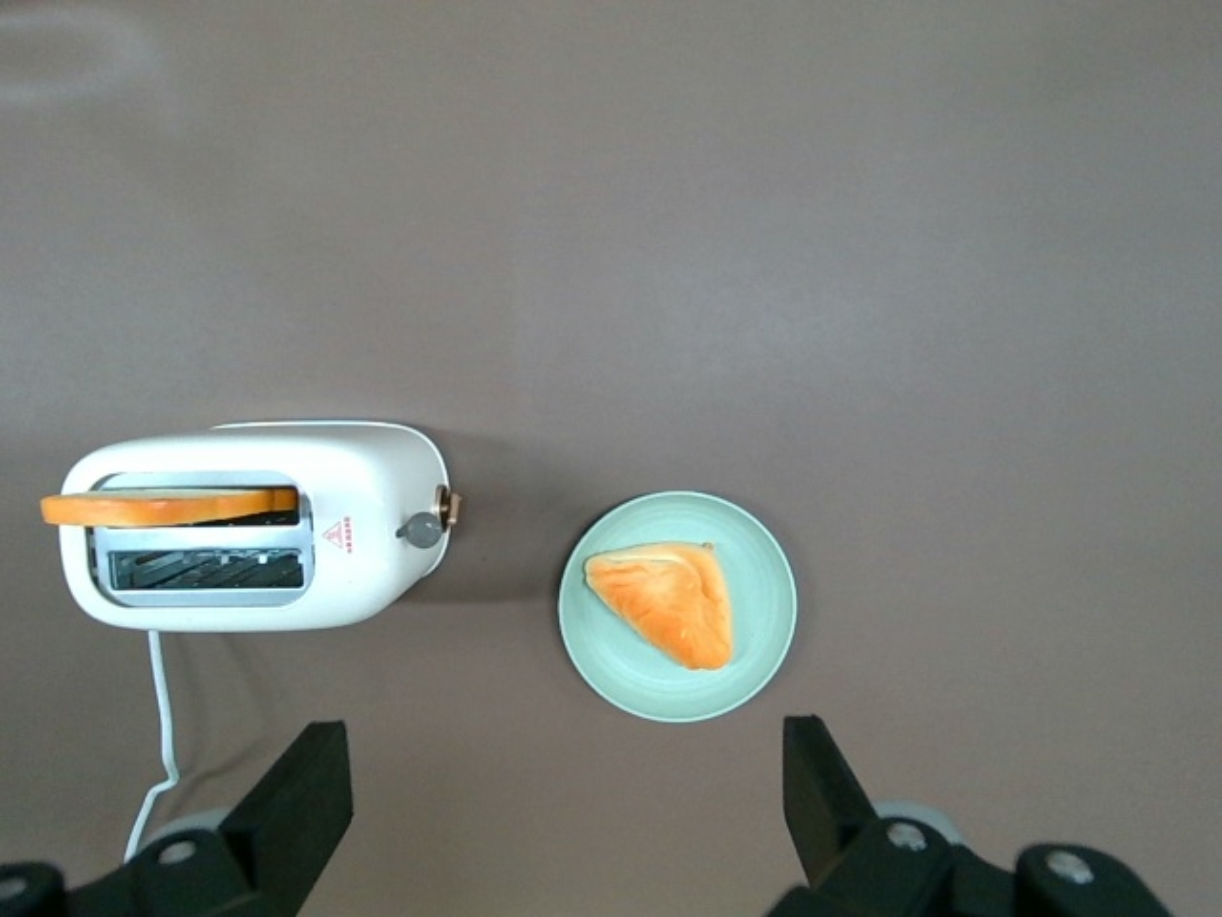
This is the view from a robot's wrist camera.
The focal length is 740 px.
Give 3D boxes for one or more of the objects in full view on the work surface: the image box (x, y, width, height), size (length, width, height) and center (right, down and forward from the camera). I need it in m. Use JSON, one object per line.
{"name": "light green plate", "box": [559, 491, 237, 231], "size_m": [0.198, 0.195, 0.017], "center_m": [0.058, 0.127, 0.634]}

